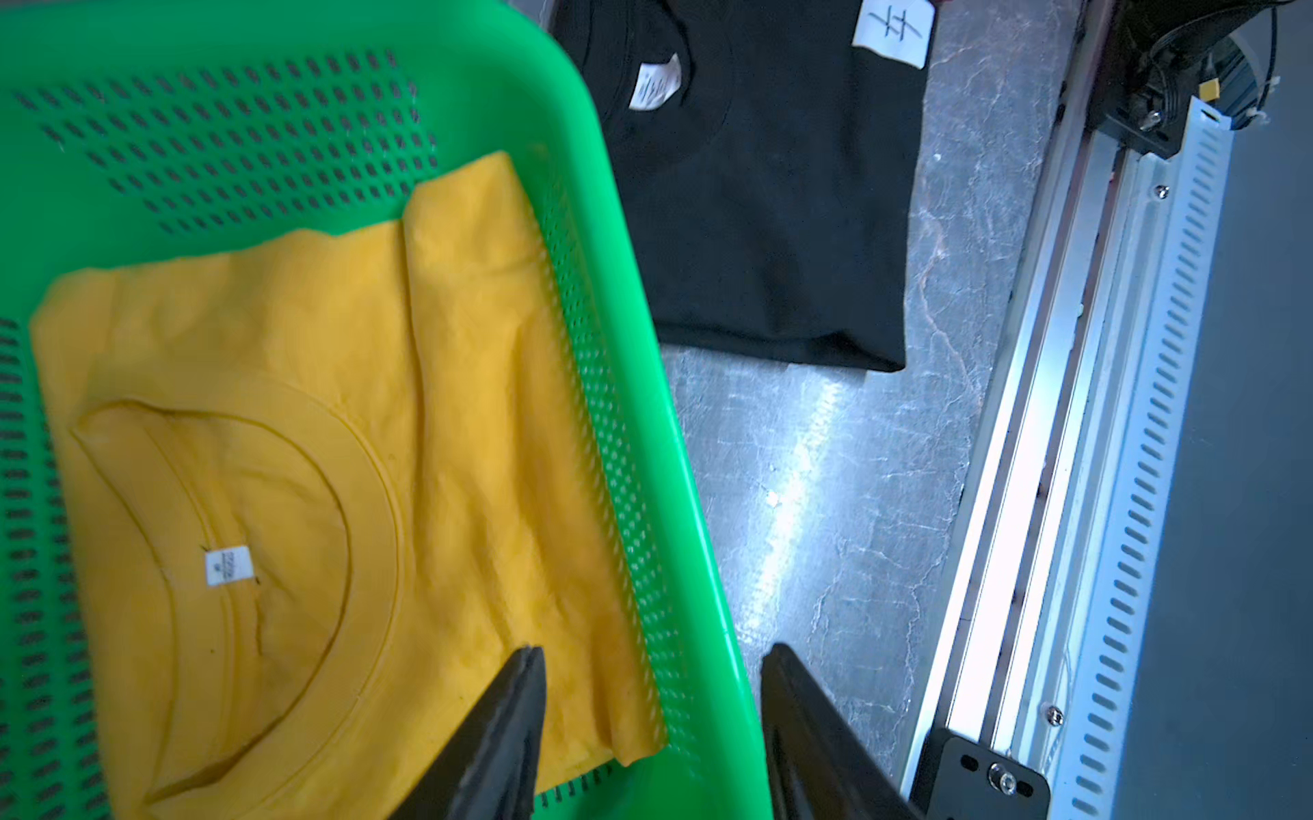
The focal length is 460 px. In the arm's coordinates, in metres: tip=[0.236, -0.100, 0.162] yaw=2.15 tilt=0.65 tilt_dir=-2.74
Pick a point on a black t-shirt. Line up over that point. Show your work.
Black t-shirt: pixel (763, 175)
Where the gripper would land: (619, 573)
Error right in the image ≈ 0.087 m
Error up in the image ≈ 0.211 m
Image right, in the arm's axes = (cos(yaw), sin(yaw)) = (cos(2.15), sin(2.15)) = (-0.547, 0.837)
Image up, in the arm's axes = (-sin(yaw), cos(yaw)) = (-0.837, -0.547)
Move = error right * image right + error up * image up = 0.087 * (-0.547, 0.837) + 0.211 * (-0.837, -0.547) = (-0.224, -0.043) m
New position = tip + move = (0.236, -0.100) + (-0.224, -0.043) = (0.012, -0.143) m
Distance to move = sqrt((-0.224)^2 + (-0.043)^2) = 0.228 m
Lined up before moving (within 0.02 m)? 0.228 >= 0.02, so no
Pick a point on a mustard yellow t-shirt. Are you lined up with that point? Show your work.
Mustard yellow t-shirt: pixel (316, 400)
Where the gripper would land: (619, 573)
Error right in the image ≈ -0.148 m
Error up in the image ≈ 0.075 m
Image right, in the arm's axes = (cos(yaw), sin(yaw)) = (cos(2.15), sin(2.15)) = (-0.547, 0.837)
Image up, in the arm's axes = (-sin(yaw), cos(yaw)) = (-0.837, -0.547)
Move = error right * image right + error up * image up = -0.148 * (-0.547, 0.837) + 0.075 * (-0.837, -0.547) = (0.018, -0.165) m
New position = tip + move = (0.236, -0.100) + (0.018, -0.165) = (0.254, -0.265) m
Distance to move = sqrt(0.018^2 + (-0.165)^2) = 0.166 m
Lined up (within 0.02 m)? 0.166 >= 0.02, so no
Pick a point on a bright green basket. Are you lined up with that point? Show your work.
Bright green basket: pixel (202, 126)
Where the gripper would land: (619, 573)
Error right in the image ≈ -0.173 m
Error up in the image ≈ 0.170 m
Image right, in the arm's axes = (cos(yaw), sin(yaw)) = (cos(2.15), sin(2.15)) = (-0.547, 0.837)
Image up, in the arm's axes = (-sin(yaw), cos(yaw)) = (-0.837, -0.547)
Move = error right * image right + error up * image up = -0.173 * (-0.547, 0.837) + 0.170 * (-0.837, -0.547) = (-0.048, -0.238) m
New position = tip + move = (0.236, -0.100) + (-0.048, -0.238) = (0.188, -0.338) m
Distance to move = sqrt((-0.048)^2 + (-0.238)^2) = 0.243 m
Lined up (within 0.02 m)? 0.243 >= 0.02, so no
